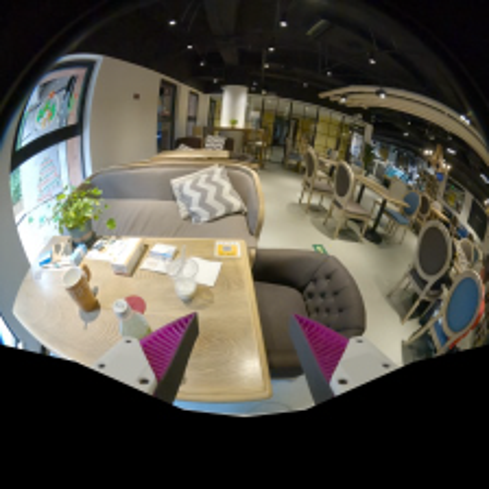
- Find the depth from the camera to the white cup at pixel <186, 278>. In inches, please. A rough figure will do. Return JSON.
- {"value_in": 19}
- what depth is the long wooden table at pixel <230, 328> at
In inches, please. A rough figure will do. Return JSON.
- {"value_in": 19}
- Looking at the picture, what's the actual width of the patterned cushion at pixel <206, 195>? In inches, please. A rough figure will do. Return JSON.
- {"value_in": 18}
